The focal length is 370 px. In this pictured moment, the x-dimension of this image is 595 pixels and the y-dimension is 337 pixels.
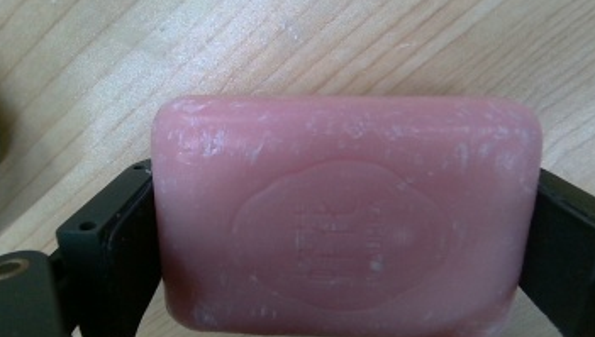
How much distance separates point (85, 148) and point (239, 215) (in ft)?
0.201

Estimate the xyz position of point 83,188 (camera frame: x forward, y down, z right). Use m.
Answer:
(0.104, 0.006, -0.061)

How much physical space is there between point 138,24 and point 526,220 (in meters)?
0.096

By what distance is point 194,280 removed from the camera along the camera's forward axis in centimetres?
7.0

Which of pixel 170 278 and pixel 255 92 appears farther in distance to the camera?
pixel 255 92

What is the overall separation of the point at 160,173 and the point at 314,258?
32mm

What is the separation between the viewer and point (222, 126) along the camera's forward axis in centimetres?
6.3

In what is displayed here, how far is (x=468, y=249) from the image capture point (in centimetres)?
6.6

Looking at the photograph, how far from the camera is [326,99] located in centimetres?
6.4

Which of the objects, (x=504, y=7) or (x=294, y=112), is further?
(x=504, y=7)

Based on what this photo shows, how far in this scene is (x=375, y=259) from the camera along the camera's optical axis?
2.63 inches

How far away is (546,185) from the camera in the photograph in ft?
0.234

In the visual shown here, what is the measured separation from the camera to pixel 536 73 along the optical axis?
8.8cm

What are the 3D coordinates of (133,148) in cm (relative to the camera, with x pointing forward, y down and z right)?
(10.0, -0.6, -4.5)

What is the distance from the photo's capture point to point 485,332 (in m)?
0.072

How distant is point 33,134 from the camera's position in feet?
0.330

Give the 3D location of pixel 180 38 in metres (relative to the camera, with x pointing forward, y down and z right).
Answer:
(0.091, -0.033, -0.029)

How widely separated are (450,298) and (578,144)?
56 millimetres

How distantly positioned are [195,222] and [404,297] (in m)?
0.041
